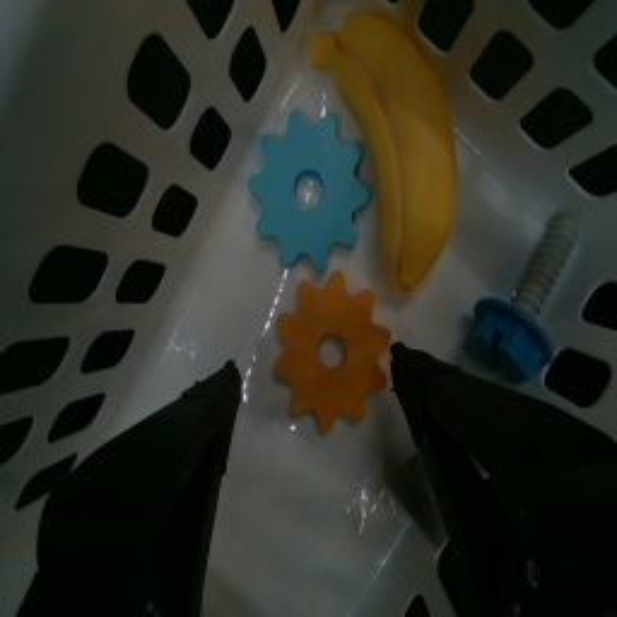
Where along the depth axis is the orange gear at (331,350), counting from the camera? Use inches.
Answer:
From the lens, the orange gear at (331,350) is about 6.8 in away.
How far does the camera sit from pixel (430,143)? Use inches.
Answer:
Pixel (430,143) lies at roughly 5.6 in from the camera.
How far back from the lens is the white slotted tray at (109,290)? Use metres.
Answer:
From the viewpoint of this photo, the white slotted tray at (109,290) is 0.130 m away.
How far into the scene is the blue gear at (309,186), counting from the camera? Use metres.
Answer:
The z-distance from the camera to the blue gear at (309,186) is 0.169 m.
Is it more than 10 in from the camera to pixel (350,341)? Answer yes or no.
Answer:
No.
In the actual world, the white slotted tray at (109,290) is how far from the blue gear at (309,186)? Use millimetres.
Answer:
The white slotted tray at (109,290) and the blue gear at (309,186) sit about 87 mm from each other.
